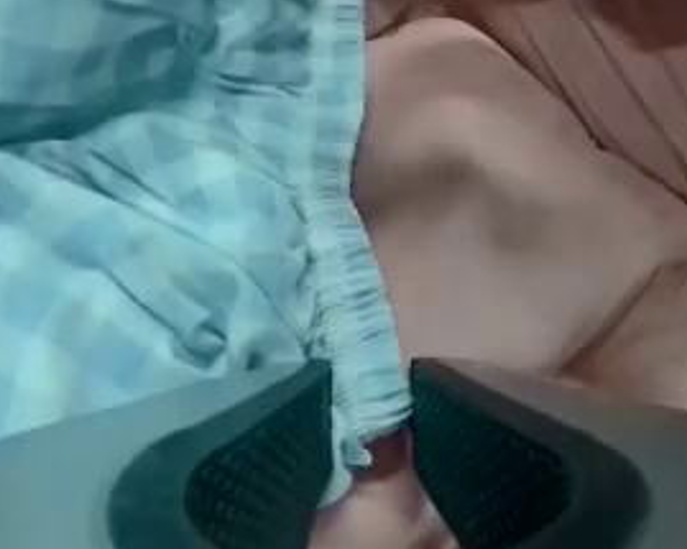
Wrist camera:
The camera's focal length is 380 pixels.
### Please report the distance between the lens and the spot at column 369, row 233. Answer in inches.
I'd estimate 6.1 in.

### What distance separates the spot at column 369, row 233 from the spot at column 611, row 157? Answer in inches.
Just about 5.5 in.

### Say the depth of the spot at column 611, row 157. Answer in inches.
Estimated at 6.7 in.

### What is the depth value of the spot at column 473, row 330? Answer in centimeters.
It's 15.3 cm away.

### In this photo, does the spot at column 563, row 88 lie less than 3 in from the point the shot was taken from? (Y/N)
N

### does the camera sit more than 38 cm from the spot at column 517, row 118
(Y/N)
N

